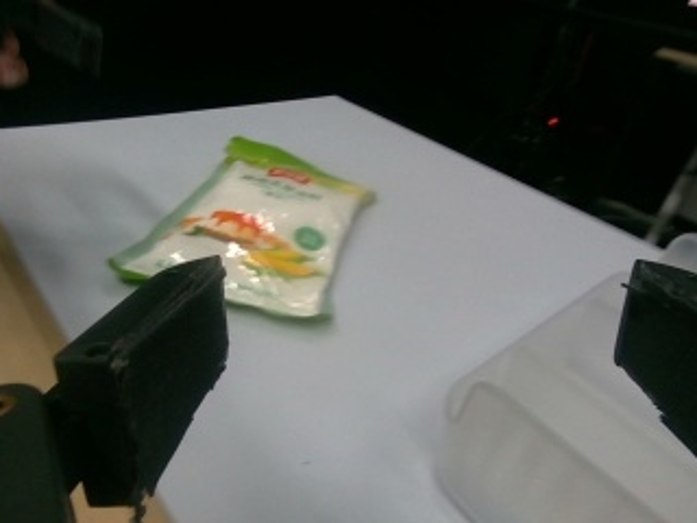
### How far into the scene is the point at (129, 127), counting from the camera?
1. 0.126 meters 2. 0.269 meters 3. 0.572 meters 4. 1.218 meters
3. 0.572 meters

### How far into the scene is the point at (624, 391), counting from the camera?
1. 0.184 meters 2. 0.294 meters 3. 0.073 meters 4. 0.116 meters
2. 0.294 meters

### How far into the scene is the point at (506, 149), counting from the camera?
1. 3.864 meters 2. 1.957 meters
2. 1.957 meters

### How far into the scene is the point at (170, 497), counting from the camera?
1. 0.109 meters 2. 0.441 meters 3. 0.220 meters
3. 0.220 meters

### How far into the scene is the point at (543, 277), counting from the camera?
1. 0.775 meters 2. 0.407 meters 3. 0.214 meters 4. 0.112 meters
2. 0.407 meters

